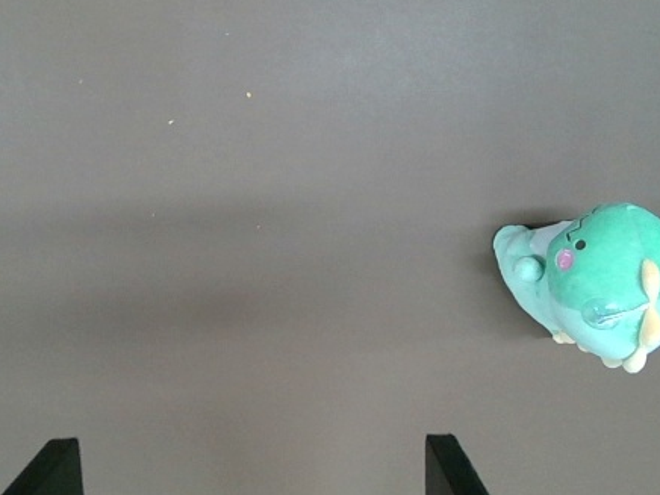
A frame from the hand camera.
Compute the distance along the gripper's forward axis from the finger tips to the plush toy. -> About 10.8 inches
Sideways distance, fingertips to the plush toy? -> Right 9.7 inches
